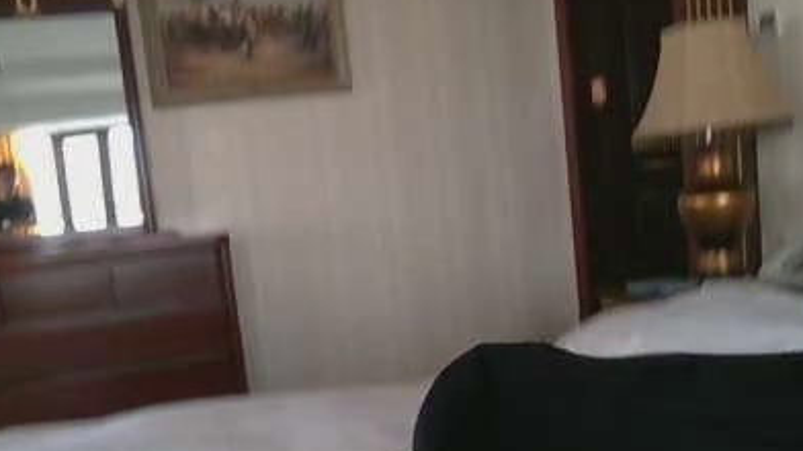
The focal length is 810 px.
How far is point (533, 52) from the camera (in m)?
3.550
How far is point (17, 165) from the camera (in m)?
3.007
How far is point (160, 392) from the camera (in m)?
2.776
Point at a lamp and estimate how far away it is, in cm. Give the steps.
Location: (711, 93)
Endpoints: (686, 227), (739, 16)
Apparent size = sqrt((739 - 686)**2 + (227 - 16)**2) = 218 px
Real size ~ 60.2 cm
Distance from the camera = focal length * real size / apparent size = 810 * 60.2 / 218 = 223.7 cm
